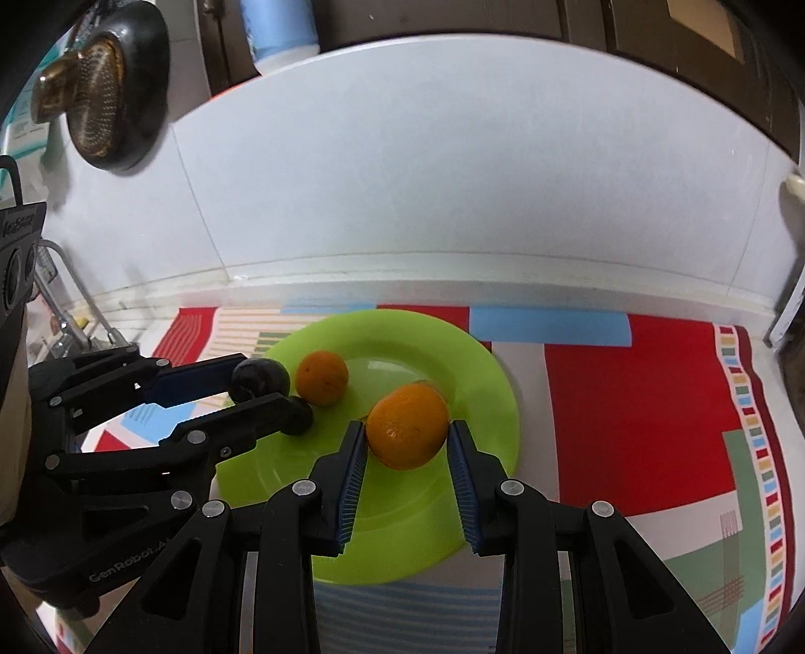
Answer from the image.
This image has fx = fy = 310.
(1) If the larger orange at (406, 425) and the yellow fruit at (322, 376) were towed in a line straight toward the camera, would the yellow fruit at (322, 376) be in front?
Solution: no
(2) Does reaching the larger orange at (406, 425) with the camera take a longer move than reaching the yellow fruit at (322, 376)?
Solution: no
